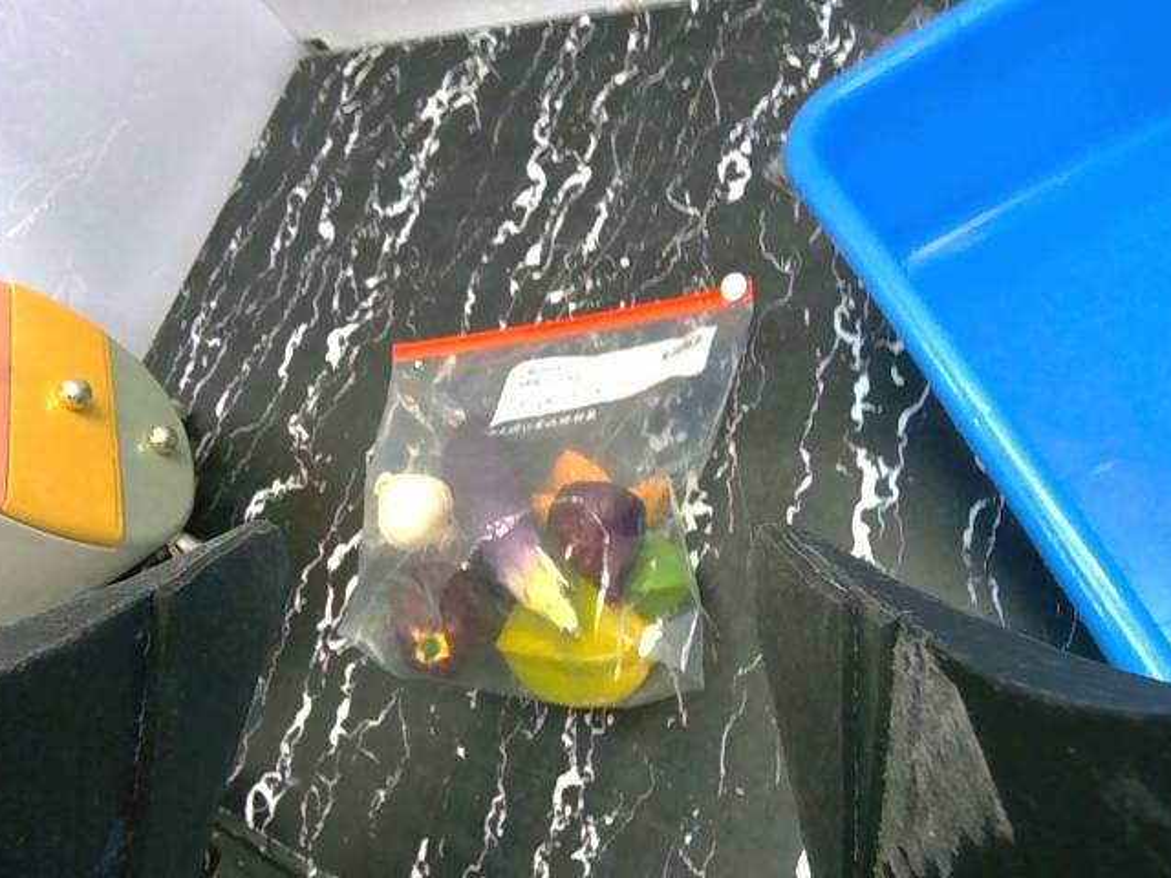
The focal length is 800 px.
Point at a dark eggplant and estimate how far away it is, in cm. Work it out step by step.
Pixel: (599, 520)
Edge pixels: (548, 516), (638, 553)
Size in pixels = √((638 - 548)² + (553 - 516)²) = 97 px
Actual size ≈ 4.8 cm
Distance from the camera = focal length · actual size / size in pixels = 800 · 4.8 / 97 = 39.6 cm
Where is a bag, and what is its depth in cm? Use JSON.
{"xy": [522, 599], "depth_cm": 40.2}
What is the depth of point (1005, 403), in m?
0.41
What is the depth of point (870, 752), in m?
0.10
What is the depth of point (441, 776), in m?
0.47
